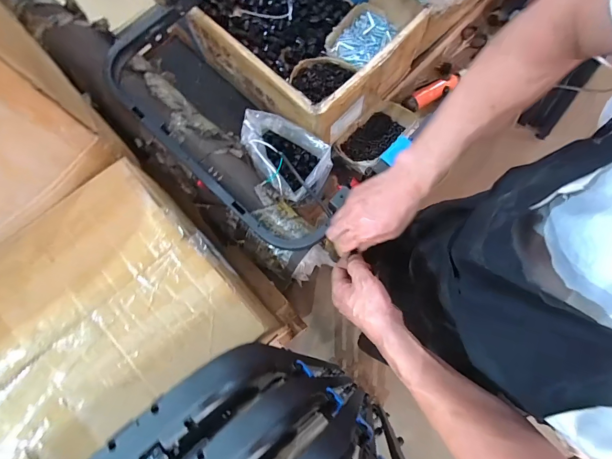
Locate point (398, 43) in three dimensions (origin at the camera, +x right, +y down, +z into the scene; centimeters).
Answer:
(17.6, -35.0, 66.6)

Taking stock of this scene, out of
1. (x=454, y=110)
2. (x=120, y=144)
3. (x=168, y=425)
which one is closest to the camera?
(x=168, y=425)

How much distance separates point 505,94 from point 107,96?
62.0cm

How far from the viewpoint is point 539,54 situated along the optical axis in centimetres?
36.1

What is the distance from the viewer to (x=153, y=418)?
1.141ft

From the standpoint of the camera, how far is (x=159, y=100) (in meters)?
0.627

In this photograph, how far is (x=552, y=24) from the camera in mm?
351

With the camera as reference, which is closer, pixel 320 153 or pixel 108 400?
pixel 108 400

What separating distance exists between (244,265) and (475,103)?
0.520m

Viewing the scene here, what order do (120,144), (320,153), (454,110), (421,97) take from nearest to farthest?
1. (454,110)
2. (120,144)
3. (320,153)
4. (421,97)

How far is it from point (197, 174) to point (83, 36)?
373mm

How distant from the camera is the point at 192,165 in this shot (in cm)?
57.7

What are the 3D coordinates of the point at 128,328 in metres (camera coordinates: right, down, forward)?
(-0.233, 0.132, 0.473)

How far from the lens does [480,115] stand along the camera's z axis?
0.397 meters

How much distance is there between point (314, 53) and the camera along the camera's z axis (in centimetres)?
83.2

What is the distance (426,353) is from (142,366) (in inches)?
14.45

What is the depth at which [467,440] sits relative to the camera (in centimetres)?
35.4

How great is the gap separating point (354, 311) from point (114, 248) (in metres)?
0.349

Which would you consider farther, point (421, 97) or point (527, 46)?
point (421, 97)

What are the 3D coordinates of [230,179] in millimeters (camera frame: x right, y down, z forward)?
(-124, -83, 597)

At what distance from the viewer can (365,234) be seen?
461 millimetres

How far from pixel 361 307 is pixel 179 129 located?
434mm

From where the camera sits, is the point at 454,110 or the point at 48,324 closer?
the point at 454,110
